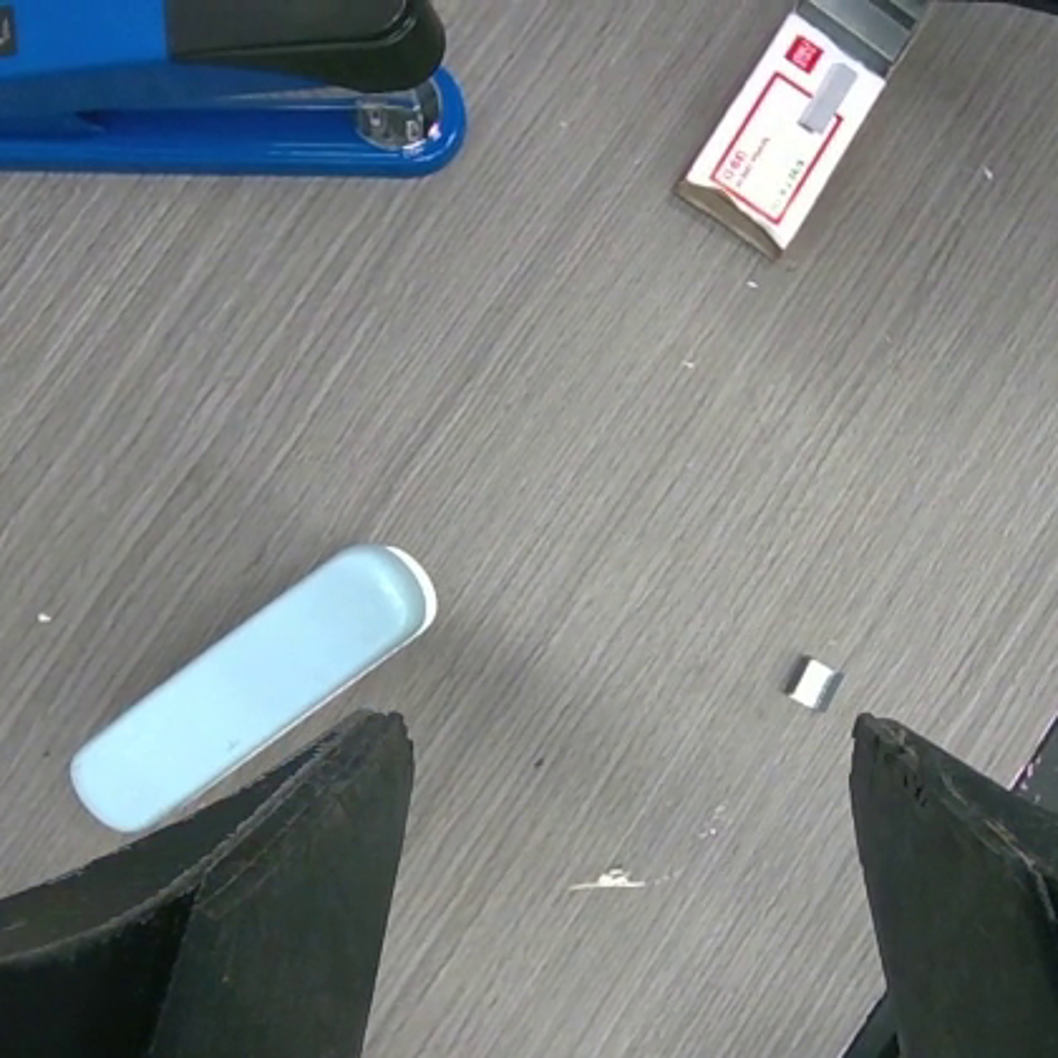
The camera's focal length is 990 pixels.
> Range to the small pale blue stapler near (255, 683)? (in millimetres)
The small pale blue stapler near (255, 683) sits about 251 mm away.
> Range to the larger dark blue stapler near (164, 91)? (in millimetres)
The larger dark blue stapler near (164, 91) sits about 259 mm away.
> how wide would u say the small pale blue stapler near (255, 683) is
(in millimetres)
I'd put it at 29 mm.
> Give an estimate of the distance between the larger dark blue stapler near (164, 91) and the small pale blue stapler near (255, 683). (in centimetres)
15.8 cm
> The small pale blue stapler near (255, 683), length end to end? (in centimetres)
Best guess, 10.8 cm.
